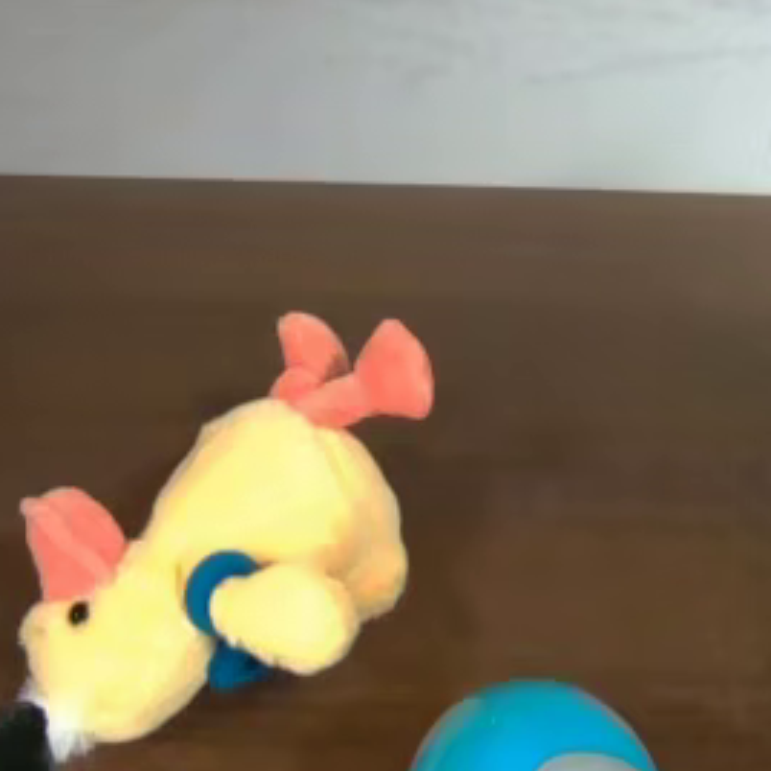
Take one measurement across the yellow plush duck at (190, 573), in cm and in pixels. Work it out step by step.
Physical size ≈ 13.3 cm
Opposite edges: (26, 690), (430, 404)
Apparent size = √((430 − 26)² + (690 − 404)²) = 495 px
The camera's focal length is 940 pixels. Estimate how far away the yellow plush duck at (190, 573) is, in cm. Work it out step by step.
Depth = focal length × physical size / apparent size = 940 × 13.3 / 495 = 25.3 cm
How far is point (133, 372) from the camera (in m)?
0.418
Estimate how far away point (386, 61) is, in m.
0.562
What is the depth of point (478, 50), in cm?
55.6
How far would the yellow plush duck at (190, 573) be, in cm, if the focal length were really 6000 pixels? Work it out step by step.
Depth = focal length × physical size / apparent size = 6000 × 13.3 / 495 = 161.2 cm
